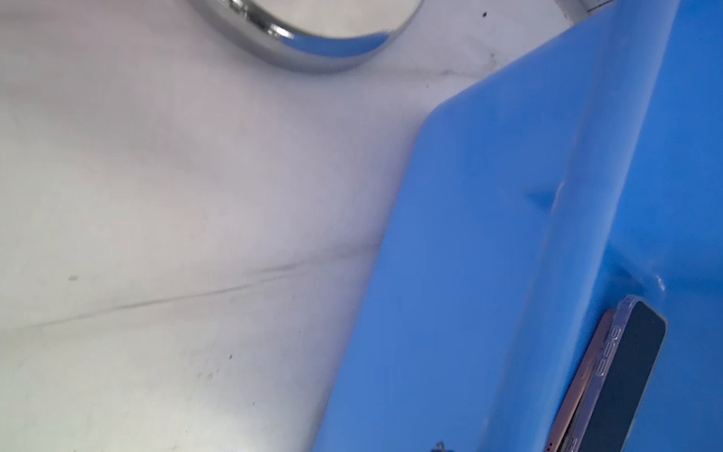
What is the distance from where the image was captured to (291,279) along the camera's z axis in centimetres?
19.1

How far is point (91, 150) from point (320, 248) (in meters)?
0.111

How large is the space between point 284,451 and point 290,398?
1.13 inches

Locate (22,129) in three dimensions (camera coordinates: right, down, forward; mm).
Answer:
(-124, -33, 127)

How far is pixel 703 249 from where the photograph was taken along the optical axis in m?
0.293

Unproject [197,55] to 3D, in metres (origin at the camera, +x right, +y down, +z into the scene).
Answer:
(-0.071, -0.068, 0.159)

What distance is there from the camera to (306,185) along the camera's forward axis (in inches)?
7.54

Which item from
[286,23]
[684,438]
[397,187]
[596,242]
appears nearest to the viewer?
[596,242]

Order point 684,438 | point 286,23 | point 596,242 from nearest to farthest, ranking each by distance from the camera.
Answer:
point 596,242
point 286,23
point 684,438

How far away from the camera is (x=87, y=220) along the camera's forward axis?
0.139 meters

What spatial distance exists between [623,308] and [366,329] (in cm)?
24.2

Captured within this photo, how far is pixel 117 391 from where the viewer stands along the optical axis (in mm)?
149

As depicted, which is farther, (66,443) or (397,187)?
(397,187)

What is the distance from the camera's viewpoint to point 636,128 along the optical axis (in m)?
0.110

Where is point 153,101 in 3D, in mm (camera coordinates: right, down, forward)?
(-87, -48, 150)

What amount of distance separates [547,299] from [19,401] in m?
0.191

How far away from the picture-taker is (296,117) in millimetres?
186

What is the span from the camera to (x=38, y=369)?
133 millimetres

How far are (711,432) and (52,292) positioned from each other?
43.6 cm

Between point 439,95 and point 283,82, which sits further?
point 439,95

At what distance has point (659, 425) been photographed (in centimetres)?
32.2

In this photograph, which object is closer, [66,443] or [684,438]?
[66,443]

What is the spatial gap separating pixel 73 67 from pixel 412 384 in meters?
0.173
